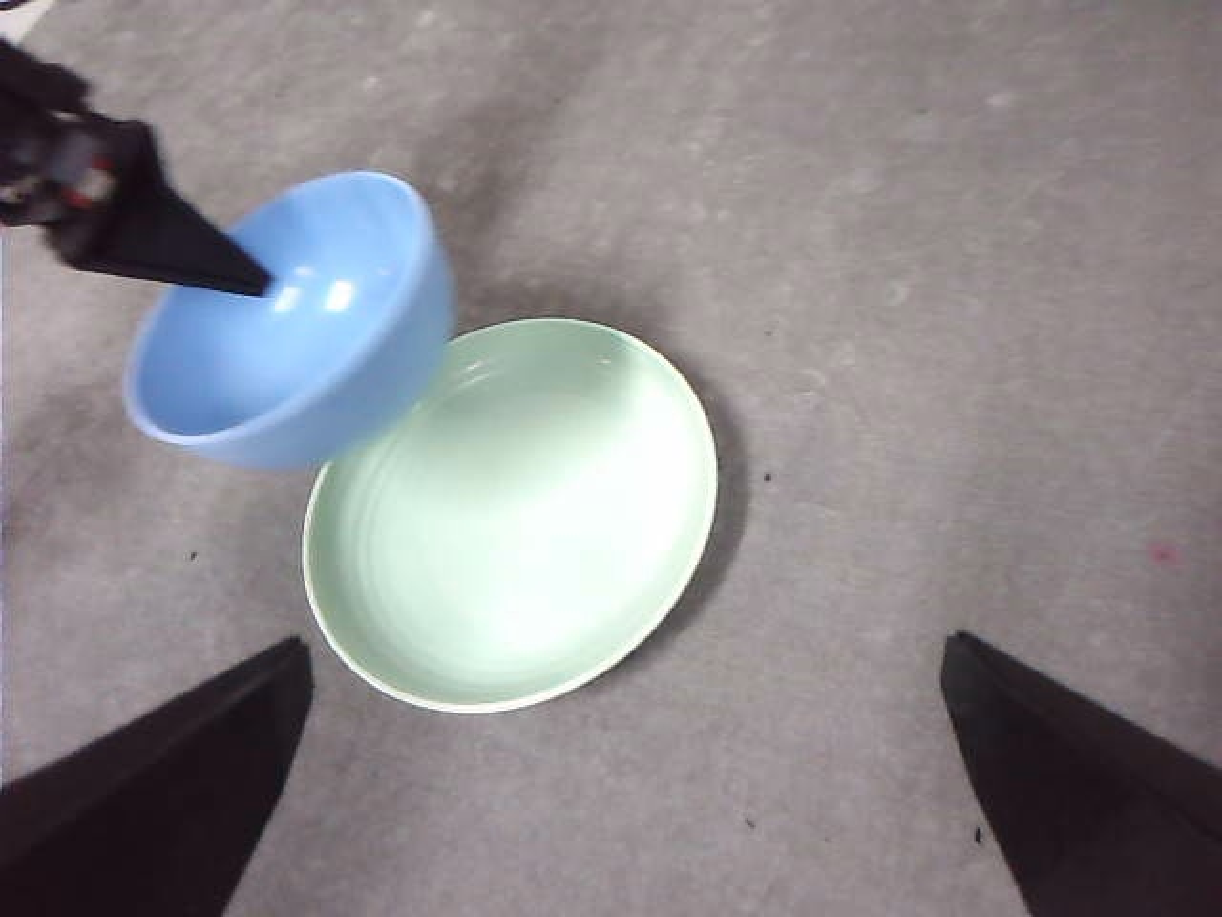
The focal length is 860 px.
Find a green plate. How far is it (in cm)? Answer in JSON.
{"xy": [516, 533], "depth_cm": 40.8}
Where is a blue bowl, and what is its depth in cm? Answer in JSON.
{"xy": [273, 381], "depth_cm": 38.8}
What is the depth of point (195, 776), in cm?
9.5
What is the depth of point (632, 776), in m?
0.349
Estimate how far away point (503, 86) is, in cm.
58.0
